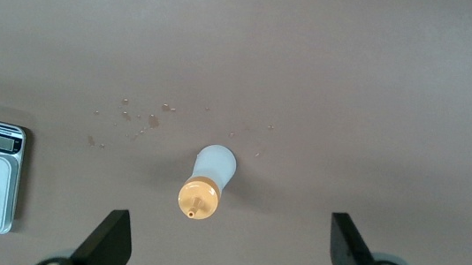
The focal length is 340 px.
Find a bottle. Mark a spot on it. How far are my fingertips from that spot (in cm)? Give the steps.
Where the fingertips would meet: pixel (233, 219), depth ≈ 16.4 cm
Bottle: pixel (215, 164), depth ≈ 53.1 cm
Ahead = object depth − fingertip depth = 53.1 − 16.4 = 36.7 cm
Right of the fingertips ≈ -5.2 cm
Down from the fingertips ≈ 4.8 cm
Distance = √(ahead² + right² + down²) = √(36.7² + (-5.2)² + 4.8²) = 37.4 cm
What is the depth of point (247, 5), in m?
0.577
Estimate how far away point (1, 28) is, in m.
0.600
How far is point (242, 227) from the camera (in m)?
0.617
